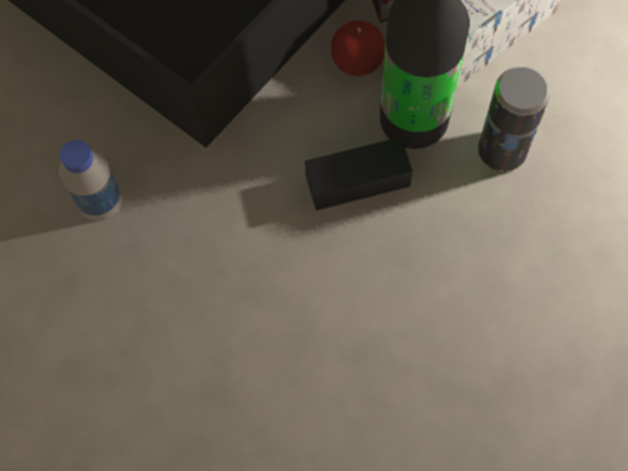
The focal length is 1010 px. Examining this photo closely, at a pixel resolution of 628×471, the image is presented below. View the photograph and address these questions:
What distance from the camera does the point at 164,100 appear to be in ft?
3.489

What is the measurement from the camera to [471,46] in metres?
1.052

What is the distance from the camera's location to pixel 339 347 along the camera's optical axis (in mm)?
1011

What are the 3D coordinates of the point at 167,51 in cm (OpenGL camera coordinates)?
(-16.6, 20.7, -113.9)

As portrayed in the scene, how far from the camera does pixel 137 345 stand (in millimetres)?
1016

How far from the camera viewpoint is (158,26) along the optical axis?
3.779 feet

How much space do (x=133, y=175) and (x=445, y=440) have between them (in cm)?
42.8

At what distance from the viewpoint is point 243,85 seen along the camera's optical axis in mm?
1077

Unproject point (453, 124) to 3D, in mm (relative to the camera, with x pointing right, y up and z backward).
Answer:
(151, 121, -1101)

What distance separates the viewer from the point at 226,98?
105.9 centimetres

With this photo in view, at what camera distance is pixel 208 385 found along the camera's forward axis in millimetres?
1000
